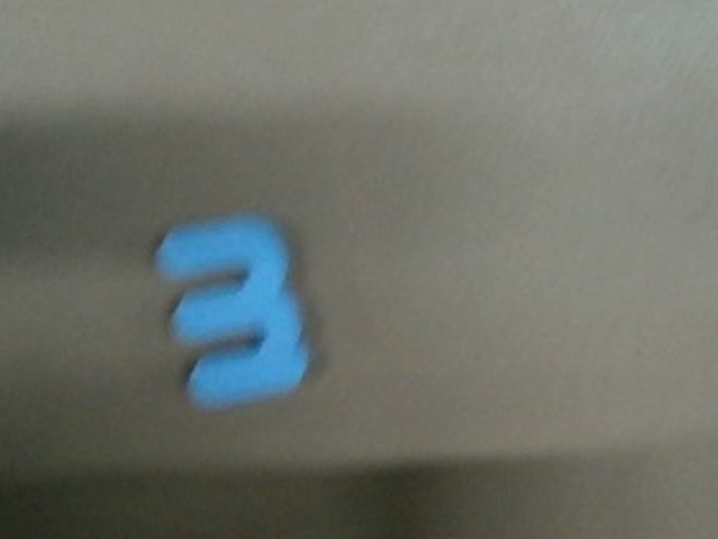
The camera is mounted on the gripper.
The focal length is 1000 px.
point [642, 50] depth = 20.2 centimeters
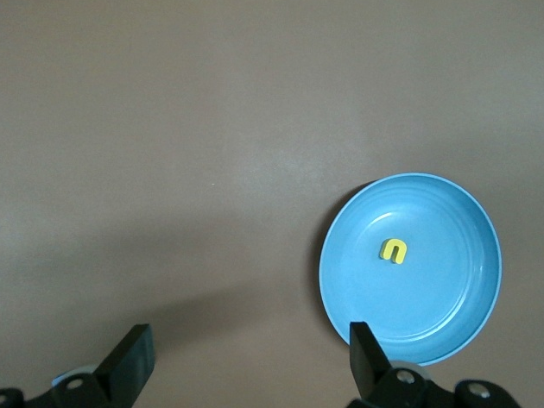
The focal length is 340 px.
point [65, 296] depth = 31.6 centimeters
